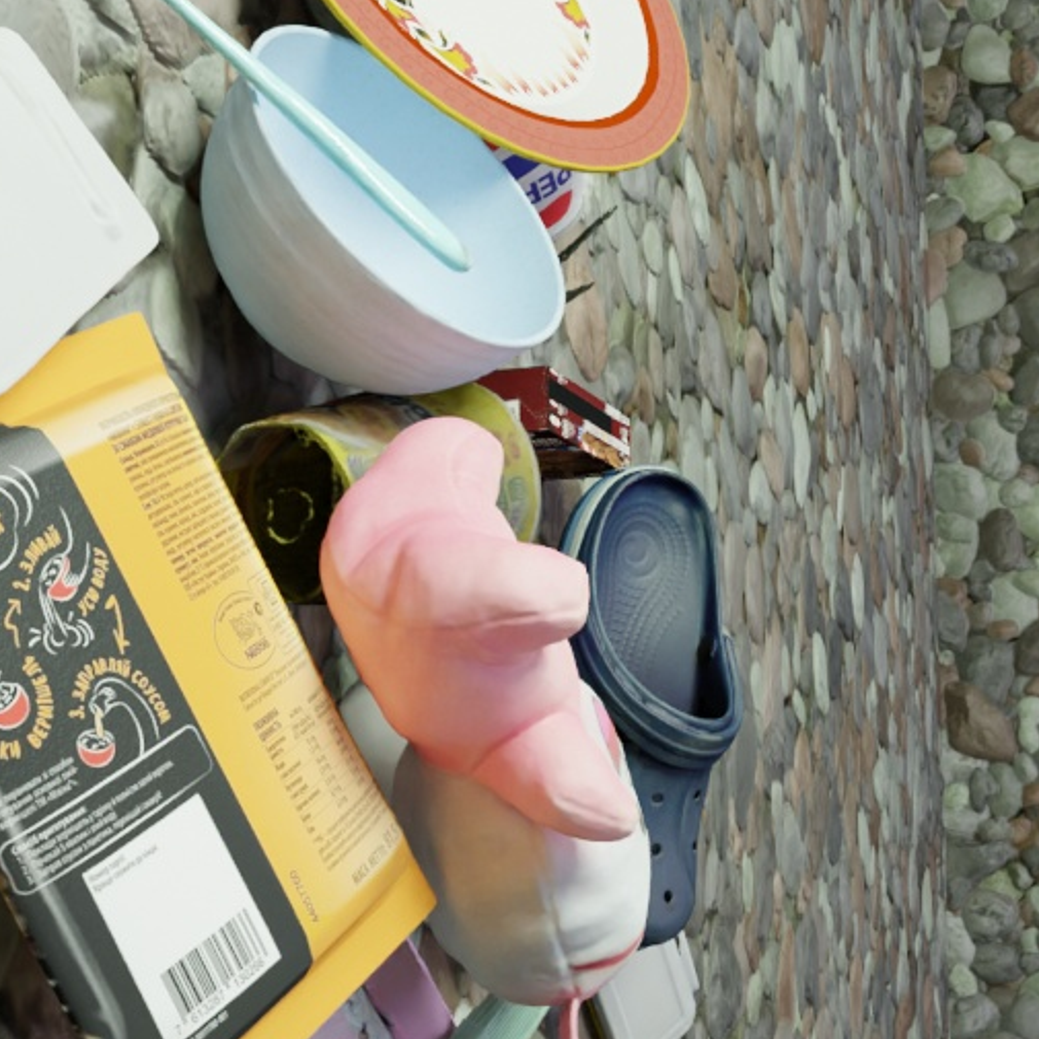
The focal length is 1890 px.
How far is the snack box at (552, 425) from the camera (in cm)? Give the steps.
Edges: (525, 367), (601, 475)
Actual size ≈ 6.9 cm
Apparent size = √((601 − 525)² + (475 − 367)²) = 132 px
Depth = focal length × actual size / apparent size = 1890 × 6.9 / 132 = 98.8 cm
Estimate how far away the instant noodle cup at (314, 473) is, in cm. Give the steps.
Edges: (246, 526), (528, 438)
Actual size ≈ 11.3 cm
Apparent size = √((528 − 246)² + (526 − 438)²) = 295 px
Depth = focal length × actual size / apparent size = 1890 × 11.3 / 295 = 72.4 cm
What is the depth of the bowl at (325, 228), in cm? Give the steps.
Edges: (348, 40), (350, 389)
Actual size ≈ 13.1 cm
Apparent size = √((350 − 348)² + (389 − 40)²) = 349 px
Depth = focal length × actual size / apparent size = 1890 × 13.1 / 349 = 70.9 cm
